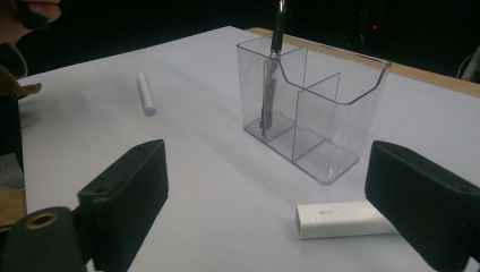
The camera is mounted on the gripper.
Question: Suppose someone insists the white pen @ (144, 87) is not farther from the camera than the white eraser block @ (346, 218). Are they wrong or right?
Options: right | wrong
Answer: wrong

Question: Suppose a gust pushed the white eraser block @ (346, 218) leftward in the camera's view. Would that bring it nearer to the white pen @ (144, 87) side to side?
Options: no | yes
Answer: yes

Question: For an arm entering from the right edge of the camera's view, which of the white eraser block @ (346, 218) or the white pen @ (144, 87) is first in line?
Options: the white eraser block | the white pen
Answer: the white eraser block

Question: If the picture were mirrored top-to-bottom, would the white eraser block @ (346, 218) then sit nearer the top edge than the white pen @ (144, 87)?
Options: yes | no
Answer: yes

